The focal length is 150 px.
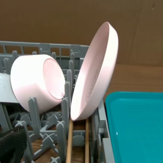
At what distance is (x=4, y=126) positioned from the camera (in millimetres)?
271

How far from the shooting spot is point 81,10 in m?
0.512

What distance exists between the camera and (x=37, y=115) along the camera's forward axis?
0.263m

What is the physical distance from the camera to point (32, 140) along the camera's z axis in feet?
0.916

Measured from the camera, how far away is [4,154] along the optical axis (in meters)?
0.078

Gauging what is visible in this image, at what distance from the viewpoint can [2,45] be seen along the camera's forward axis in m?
0.501

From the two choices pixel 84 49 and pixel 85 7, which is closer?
pixel 84 49

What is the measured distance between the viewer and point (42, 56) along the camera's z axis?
0.922 feet

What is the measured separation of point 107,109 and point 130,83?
0.169 metres

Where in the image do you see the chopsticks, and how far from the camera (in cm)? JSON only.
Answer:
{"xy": [69, 140], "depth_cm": 24.5}

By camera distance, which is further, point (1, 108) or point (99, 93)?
point (1, 108)

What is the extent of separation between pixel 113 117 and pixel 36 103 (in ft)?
0.583

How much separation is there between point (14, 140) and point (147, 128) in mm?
294

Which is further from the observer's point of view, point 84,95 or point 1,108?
point 84,95

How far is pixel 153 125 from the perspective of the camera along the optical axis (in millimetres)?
316

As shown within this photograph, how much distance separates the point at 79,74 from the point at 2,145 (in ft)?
0.902

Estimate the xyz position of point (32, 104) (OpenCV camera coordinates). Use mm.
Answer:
(-80, 37, 249)

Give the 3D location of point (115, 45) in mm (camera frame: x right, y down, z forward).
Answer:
(47, -49, 197)
